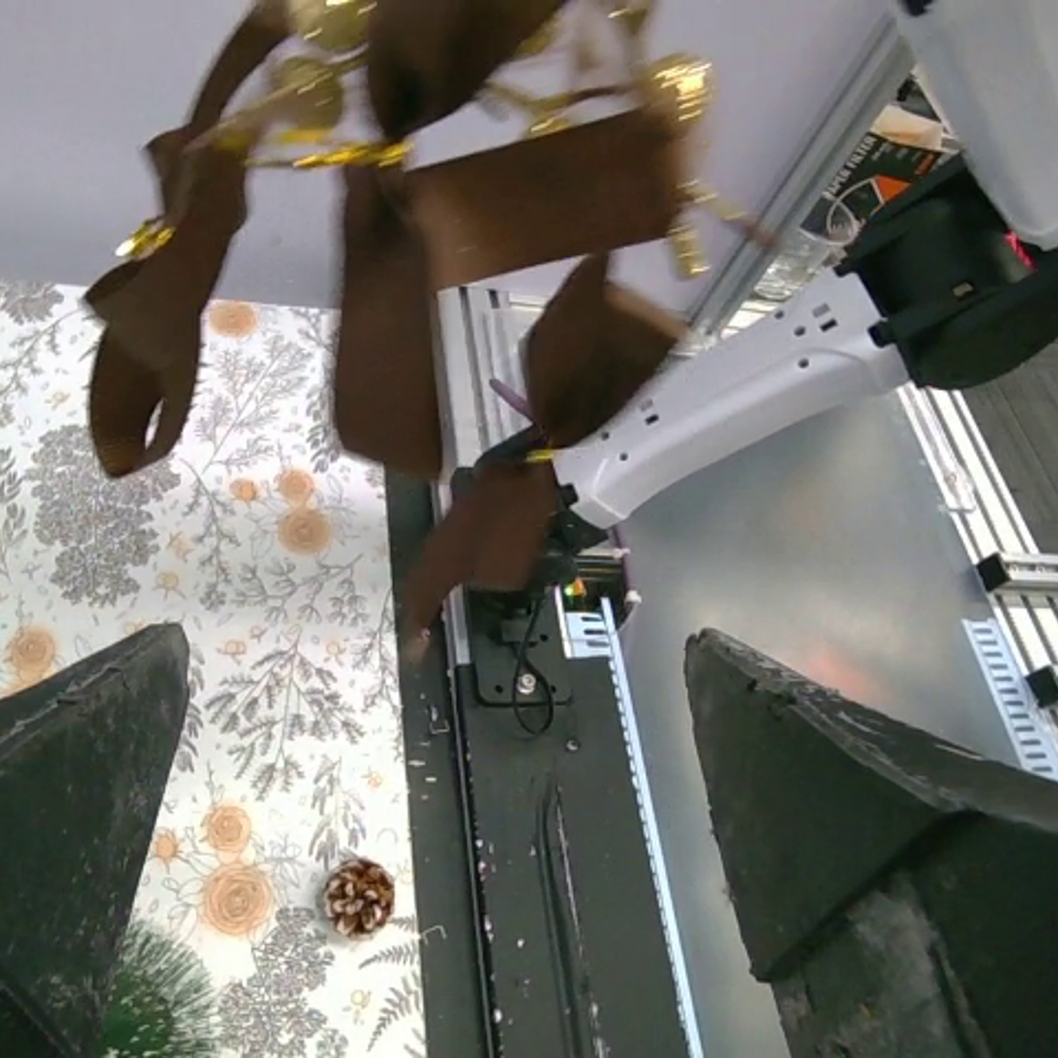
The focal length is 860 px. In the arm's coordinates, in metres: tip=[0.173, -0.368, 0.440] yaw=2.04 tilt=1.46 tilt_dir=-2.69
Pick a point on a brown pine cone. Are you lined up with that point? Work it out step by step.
Brown pine cone: pixel (358, 887)
Going straight down, the gripper lands at: (277, 967)
Offset right in the image ≈ 0.040 m
Offset up in the image ≈ 0.040 m
Image right, in the arm's axes = (cos(yaw), sin(yaw)) = (cos(2.04), sin(2.04)) = (-0.452, 0.892)
Image up, in the arm's axes = (-sin(yaw), cos(yaw)) = (-0.892, -0.452)
Move = offset right × image right + offset up × image up = 0.040 × (-0.452, 0.892) + 0.040 × (-0.892, -0.452) = (-0.054, 0.018) m
Target = tip + move = (0.173, -0.368) + (-0.054, 0.018) = (0.119, -0.350) m
Distance to move = √((-0.054)² + 0.018²) = 0.057 m
Lined up (within 0.02 m)? 0.057 ≥ 0.02, so no
